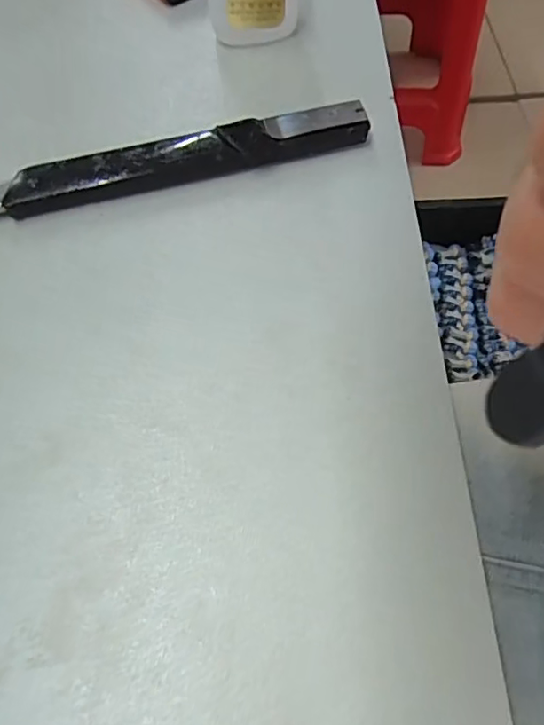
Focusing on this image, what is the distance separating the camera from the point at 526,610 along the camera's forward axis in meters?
0.276

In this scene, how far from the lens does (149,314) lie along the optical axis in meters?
0.164

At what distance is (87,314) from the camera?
16.3 cm

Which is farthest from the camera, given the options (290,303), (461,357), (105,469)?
(461,357)

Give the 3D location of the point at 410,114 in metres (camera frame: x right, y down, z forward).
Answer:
(0.269, -0.485, 1.073)

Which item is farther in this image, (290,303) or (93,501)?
(290,303)

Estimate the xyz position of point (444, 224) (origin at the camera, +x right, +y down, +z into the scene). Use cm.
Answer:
(32.5, -26.1, 104.4)

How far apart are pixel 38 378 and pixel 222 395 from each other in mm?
52

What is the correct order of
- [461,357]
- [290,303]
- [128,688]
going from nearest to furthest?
[128,688], [290,303], [461,357]

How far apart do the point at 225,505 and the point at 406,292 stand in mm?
82

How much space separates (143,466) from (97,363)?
0.034m

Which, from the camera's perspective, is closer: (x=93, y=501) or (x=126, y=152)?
(x=93, y=501)

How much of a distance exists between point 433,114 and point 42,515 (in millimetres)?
1144

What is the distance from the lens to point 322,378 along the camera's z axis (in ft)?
0.507

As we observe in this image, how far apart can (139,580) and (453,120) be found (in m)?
1.168

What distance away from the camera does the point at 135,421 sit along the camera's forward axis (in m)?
0.149

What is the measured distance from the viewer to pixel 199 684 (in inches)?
4.81

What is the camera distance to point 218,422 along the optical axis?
14.9 cm

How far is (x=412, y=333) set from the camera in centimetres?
16.1

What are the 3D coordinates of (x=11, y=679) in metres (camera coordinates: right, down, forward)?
(-0.057, 0.069, 0.122)

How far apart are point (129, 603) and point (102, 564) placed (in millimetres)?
11

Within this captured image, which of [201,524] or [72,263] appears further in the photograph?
[72,263]

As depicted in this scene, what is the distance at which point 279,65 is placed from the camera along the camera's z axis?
0.219 metres
